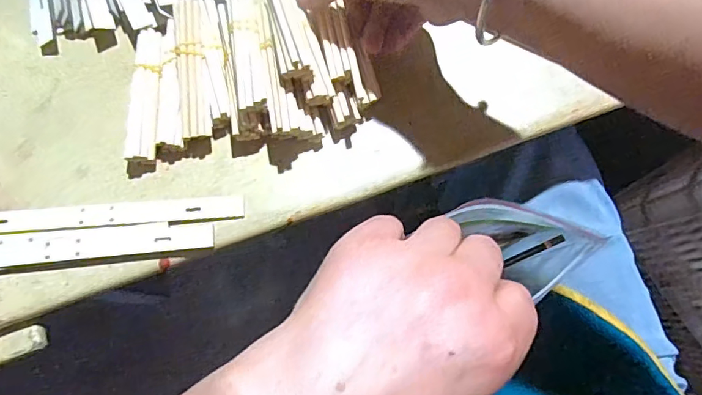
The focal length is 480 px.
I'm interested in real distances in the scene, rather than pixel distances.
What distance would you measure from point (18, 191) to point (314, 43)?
0.237m

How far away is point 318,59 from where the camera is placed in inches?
13.12

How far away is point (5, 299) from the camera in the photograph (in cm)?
31.3

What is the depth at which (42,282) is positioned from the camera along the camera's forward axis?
0.315m

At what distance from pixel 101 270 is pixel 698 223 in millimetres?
671

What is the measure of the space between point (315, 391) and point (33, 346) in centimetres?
24.8

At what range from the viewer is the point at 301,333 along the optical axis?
20.0cm

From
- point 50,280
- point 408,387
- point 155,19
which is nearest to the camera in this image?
point 408,387

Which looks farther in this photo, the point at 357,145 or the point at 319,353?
the point at 357,145

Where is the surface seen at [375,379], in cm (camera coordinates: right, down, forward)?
(0.9, 7.0, 18.9)

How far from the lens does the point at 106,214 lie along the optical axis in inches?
12.97

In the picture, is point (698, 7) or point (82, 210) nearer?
point (698, 7)

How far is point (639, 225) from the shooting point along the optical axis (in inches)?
27.29

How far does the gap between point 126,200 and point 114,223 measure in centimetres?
1.8

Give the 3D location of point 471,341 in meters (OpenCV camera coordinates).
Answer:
(0.049, 0.058, 0.197)

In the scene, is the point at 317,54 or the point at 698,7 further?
the point at 317,54

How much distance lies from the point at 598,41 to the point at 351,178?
181mm

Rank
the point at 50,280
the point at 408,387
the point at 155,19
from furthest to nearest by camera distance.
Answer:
the point at 155,19
the point at 50,280
the point at 408,387

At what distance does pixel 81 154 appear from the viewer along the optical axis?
348 mm

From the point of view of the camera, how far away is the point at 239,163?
0.348m

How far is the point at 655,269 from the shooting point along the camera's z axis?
0.708 meters

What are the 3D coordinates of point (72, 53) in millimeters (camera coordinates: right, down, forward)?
(-221, -114, 366)

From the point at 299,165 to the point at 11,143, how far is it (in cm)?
21.4
